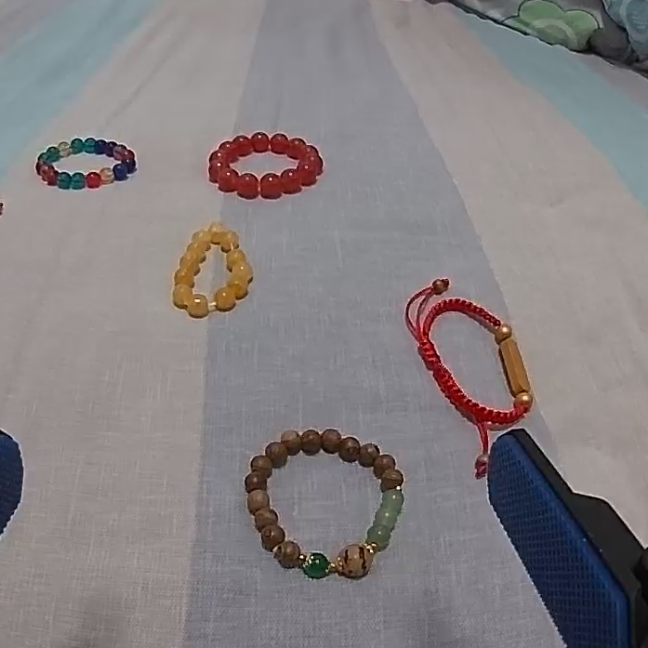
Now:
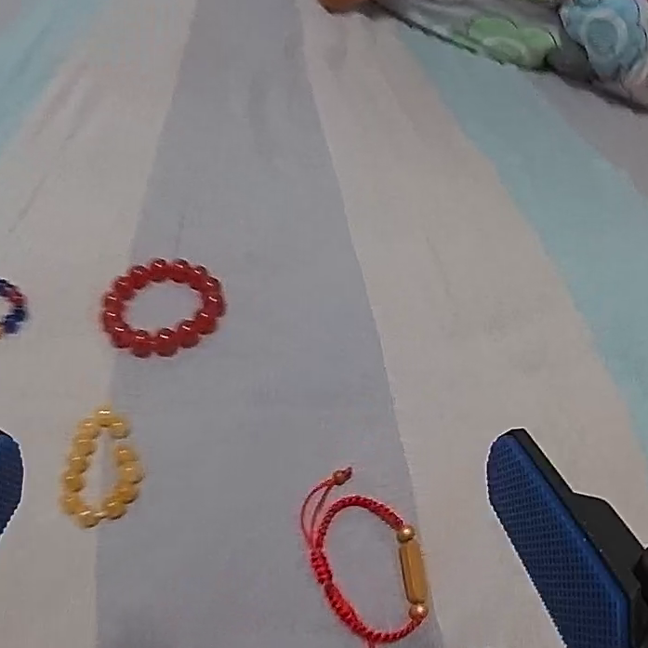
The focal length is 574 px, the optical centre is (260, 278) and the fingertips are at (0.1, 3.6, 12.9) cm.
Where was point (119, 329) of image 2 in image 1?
[226, 175]
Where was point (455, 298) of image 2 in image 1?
[522, 176]
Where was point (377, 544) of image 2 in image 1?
[478, 342]
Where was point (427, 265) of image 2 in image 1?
[495, 153]
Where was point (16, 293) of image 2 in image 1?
[125, 151]
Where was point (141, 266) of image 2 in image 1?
[244, 136]
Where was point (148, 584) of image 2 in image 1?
[259, 365]
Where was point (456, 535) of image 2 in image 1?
[546, 345]
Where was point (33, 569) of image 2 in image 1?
[142, 353]
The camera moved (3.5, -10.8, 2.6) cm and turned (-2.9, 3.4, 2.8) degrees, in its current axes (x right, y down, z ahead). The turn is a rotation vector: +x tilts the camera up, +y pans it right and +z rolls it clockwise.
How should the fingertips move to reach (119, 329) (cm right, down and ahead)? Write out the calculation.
Match in image 1: (226, 175)
Lens distortion: small
Without the rotation = (226, 175) rotated by (2.9, -3.4, -2.8) degrees = (185, 147)
Parallax in y = 147 − 329 = -182 px
Pixels from centre = 147 − 278 = -131 px
Depth = (focal length × move down − pixels from centre × move ahead) ÷ parallax = (574 × (-10.8) − (-131) × 2.6) ÷ (-182) = (-6199.2 − (-340.6)) ÷ (-182) = -5858.6 ÷ (-182) = 32.2 cm
Right of the camera ≈ -8.1 cm
Down from the camera ≈ 3.0 cm
Offset = (right, down, depth) − fingertips = (-8.1, 3.0, 32.2) − (0.1, 3.6, 12.9) = (-8.2, -0.6, 19.3) cm
Would the fingertips close on that exact spot? no
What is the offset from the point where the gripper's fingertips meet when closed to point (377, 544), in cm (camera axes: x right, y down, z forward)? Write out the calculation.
Match in image 1: (478, 342)
Lens distortion: too large to triangulate
Estimated depth ≈ 23.5 cm
Right of the camera ≈ 5.3 cm
Down from the camera ≈ 12.0 cm
Offset = (right, down, depth) − fingertips = (5.3, 12.0, 23.5) − (0.1, 3.6, 12.9) = (5.2, 8.4, 10.6) cm
Would the fingertips close on that exact spot? no
